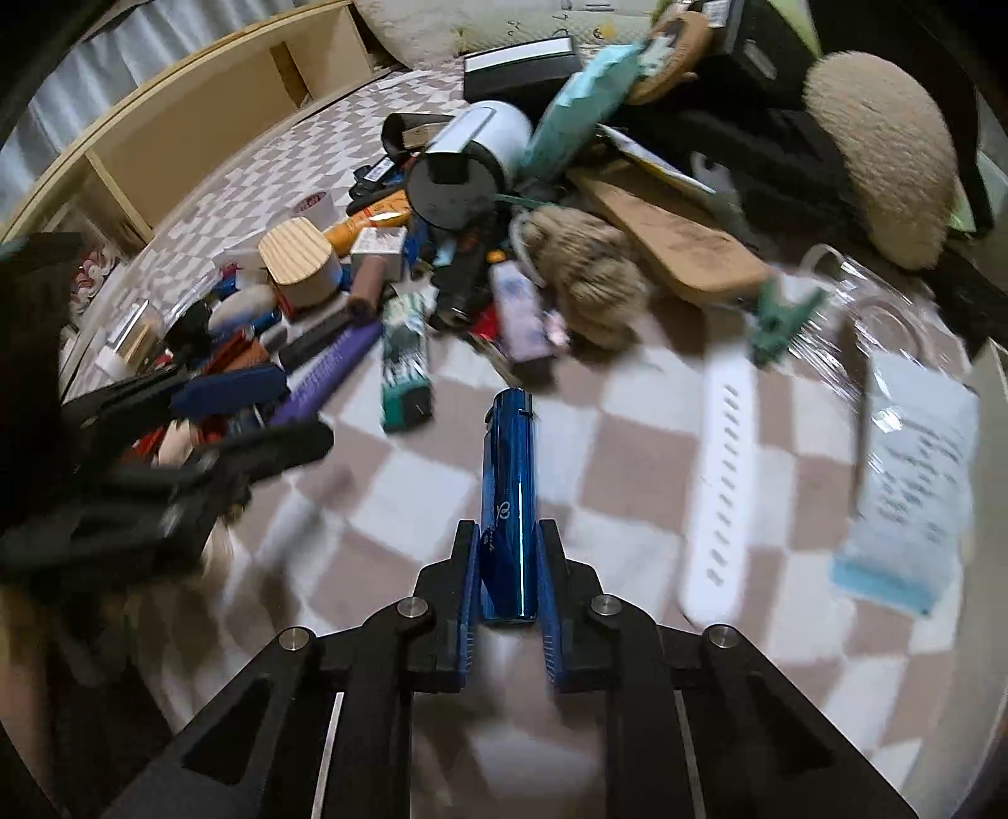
Quick one: depth of the white perforated strap @ (719, 478), in millimetres?
120 mm
Quick one: depth of the checkered bedcover @ (604, 454), in millimetres?
135 mm
Quick one: depth of the glossy blue lighter @ (507, 497), in millimetres?
117 mm
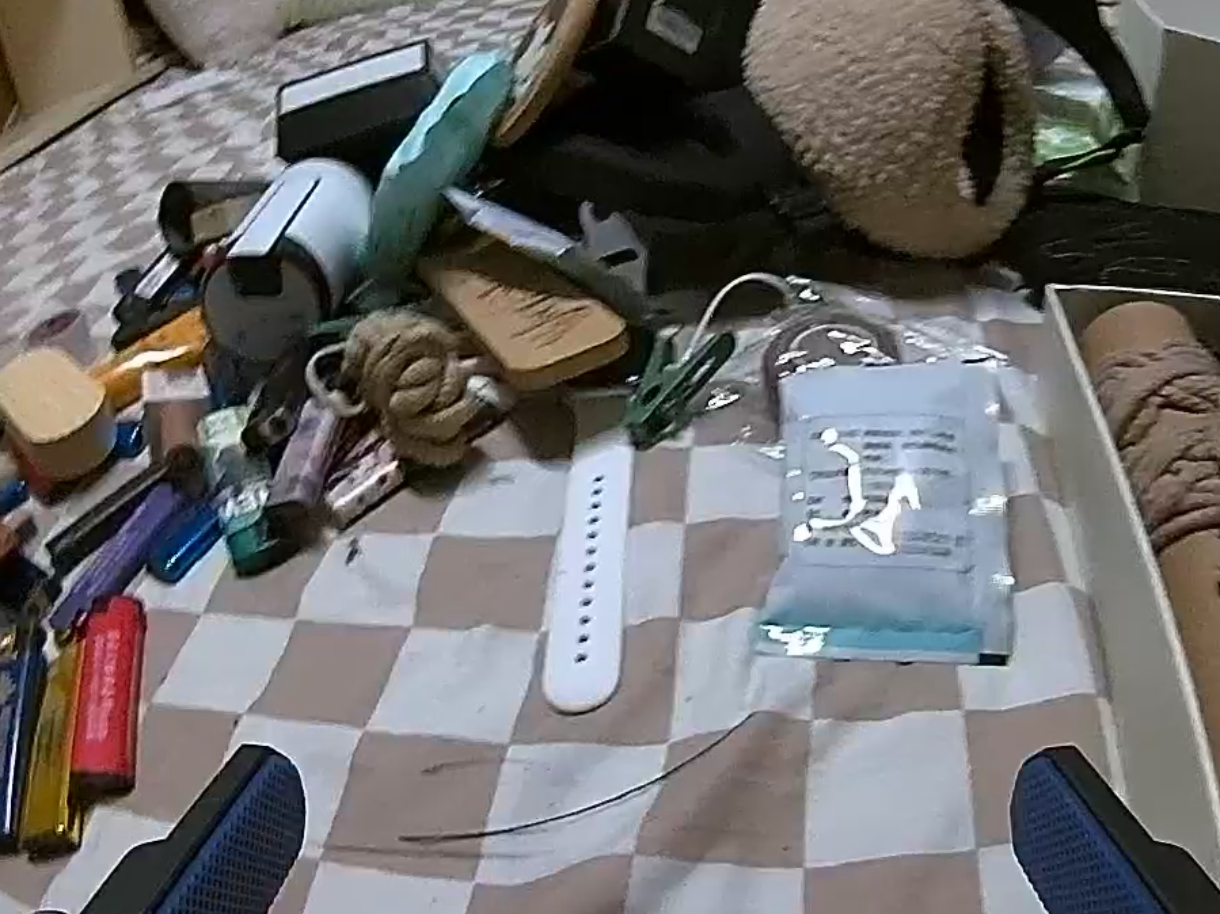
Quick one: depth of the white container @ (1131, 449), in millimetres?
206 mm
Quick one: depth of the white watch strap @ (588, 585), in millimetres?
238 mm
Quick one: depth of the sealed packet @ (886, 517), in millimetres?
223 mm
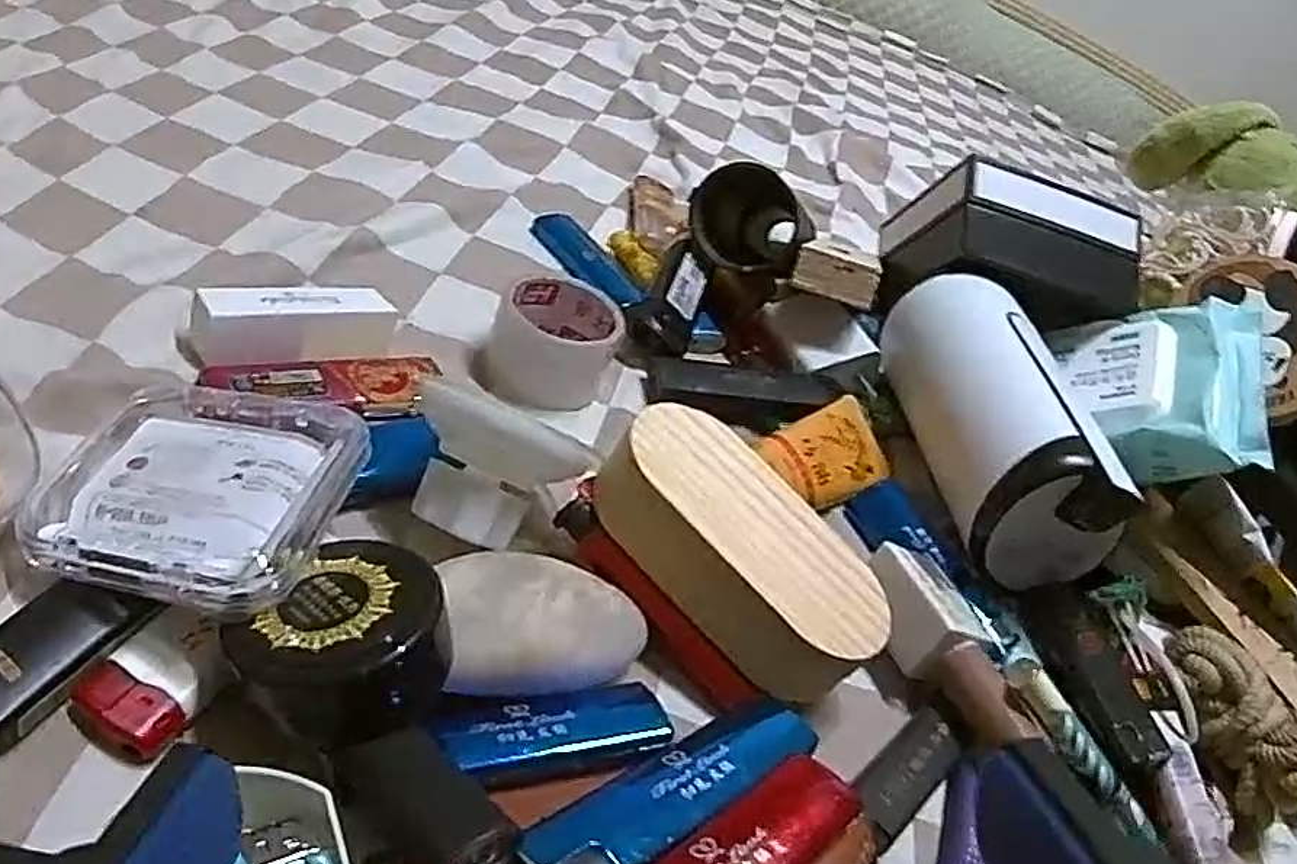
Quick one: depth of the oval wooden box @ (745, 548), in millimetres?
226 mm
Quick one: depth of the black round tin @ (336, 625), in millimetres?
171 mm
Quick one: depth of the pale blue tissue pack @ (1180, 388), in millimetres?
304 mm
